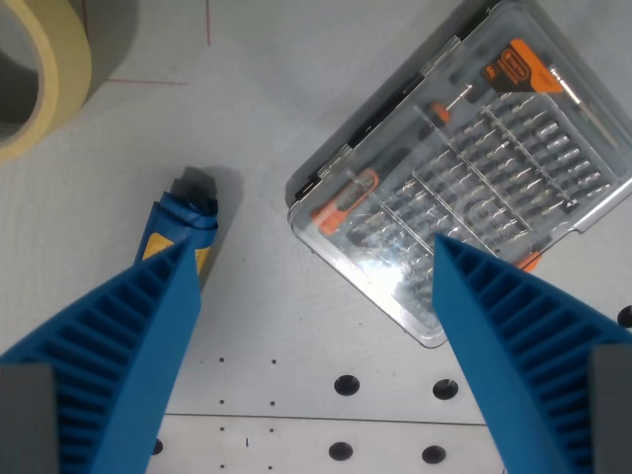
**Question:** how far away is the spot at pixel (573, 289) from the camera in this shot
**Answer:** Approximately 39.5cm.

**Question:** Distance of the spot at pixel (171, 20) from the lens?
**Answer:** It's 31.9cm away.

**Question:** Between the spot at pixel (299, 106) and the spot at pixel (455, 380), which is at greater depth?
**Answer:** It would be the spot at pixel (455, 380).

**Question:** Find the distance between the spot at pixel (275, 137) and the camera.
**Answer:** Its depth is about 34.6cm.

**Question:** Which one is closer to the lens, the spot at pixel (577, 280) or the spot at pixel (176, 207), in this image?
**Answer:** Should be the spot at pixel (176, 207).

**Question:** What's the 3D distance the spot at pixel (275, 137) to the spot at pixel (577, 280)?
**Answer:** My estimate is 21.6cm.

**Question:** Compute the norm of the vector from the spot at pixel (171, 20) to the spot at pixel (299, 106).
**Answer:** 8.1cm

